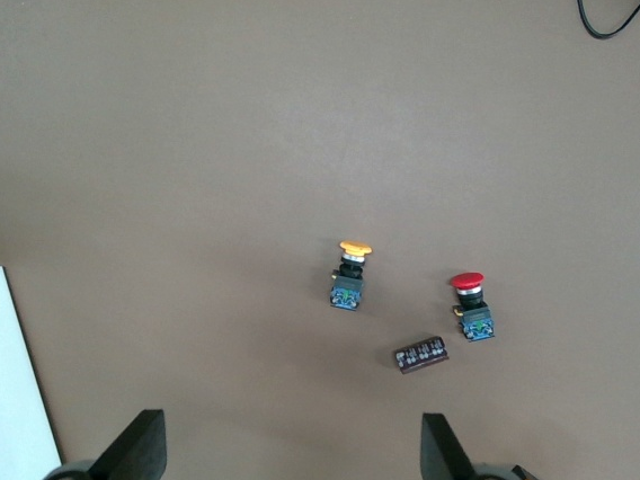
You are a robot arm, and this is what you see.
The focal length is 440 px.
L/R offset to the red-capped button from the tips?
179 mm to the right.

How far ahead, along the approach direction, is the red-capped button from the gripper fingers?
Approximately 356 mm.

